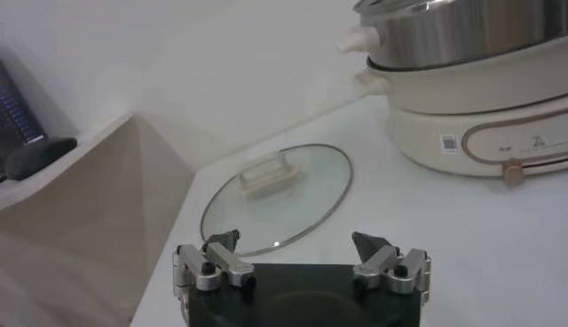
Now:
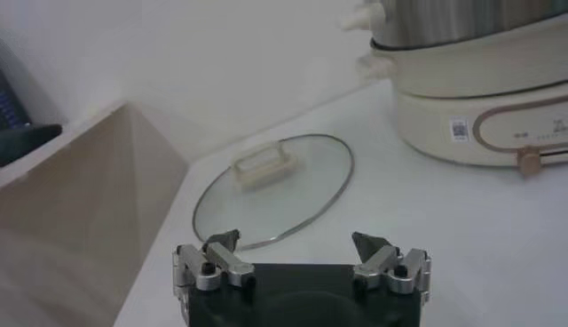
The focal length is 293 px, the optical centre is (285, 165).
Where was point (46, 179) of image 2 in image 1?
[57, 187]
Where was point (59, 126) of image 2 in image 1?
[74, 140]
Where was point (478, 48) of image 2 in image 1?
[464, 71]
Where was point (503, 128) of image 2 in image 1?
[489, 142]
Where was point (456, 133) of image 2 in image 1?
[446, 146]
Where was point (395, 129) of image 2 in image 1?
[392, 139]
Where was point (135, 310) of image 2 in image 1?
[149, 313]
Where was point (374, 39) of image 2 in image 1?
[370, 57]
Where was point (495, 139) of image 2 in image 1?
[482, 152]
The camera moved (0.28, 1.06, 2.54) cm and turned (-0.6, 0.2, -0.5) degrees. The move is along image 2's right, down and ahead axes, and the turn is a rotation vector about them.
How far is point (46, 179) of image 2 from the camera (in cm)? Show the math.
Match in image 1: (57, 187)
Lens distortion: small
Without the rotation = (57, 187) rotated by (0.6, -0.2, 0.5) degrees = (55, 182)
Parallax in x = 55 - 46 = 9 px, too small to triangulate
Estimated depth ~ 73.3 cm
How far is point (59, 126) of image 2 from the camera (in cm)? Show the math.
Match in image 1: (74, 140)
Lens distortion: small
Without the rotation = (74, 140) rotated by (0.6, -0.2, 0.5) degrees = (72, 135)
Parallax in x = 72 - 59 = 13 px
Pixels from centre = 72 - 285 = -213 px
Depth = (focal length * move right - pixels from centre * move ahead) / parallax = (293 * 0.28 - (-213) * 2.54) / 13 = (82.04 - (-541.02)) / 13 = 623.06 / 13 = 47.9 cm
